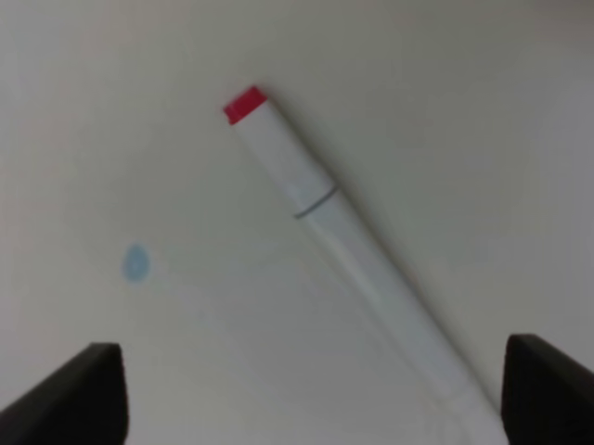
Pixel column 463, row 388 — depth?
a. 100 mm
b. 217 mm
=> b
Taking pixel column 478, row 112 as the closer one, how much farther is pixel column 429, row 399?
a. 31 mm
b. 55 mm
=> a
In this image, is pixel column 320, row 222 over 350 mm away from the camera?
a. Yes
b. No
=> b
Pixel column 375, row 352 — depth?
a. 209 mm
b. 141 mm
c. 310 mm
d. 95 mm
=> a
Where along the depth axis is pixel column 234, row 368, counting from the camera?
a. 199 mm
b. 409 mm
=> a
